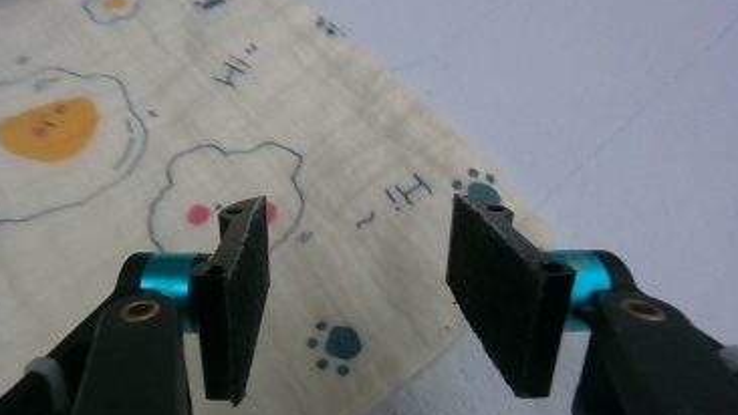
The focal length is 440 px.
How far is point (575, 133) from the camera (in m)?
0.16
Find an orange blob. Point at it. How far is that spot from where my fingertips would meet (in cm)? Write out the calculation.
Where the fingertips would meet: pixel (348, 240), depth ≈ 11.2 cm
Orange blob: pixel (49, 131), depth ≈ 17.2 cm
Ahead = object depth − fingertip depth = 17.2 − 11.2 = 6.0 cm
Right of the fingertips ≈ -11.3 cm
Down from the fingertips ≈ -3.9 cm
Straight-line distance = √(ahead² + right² + down²) = √(6.0² + (-11.3)² + (-3.9)²) = 13.4 cm
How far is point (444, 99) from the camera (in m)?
0.17
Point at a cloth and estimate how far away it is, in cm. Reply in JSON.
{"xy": [111, 103], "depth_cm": 17.7}
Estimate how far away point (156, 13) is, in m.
0.20
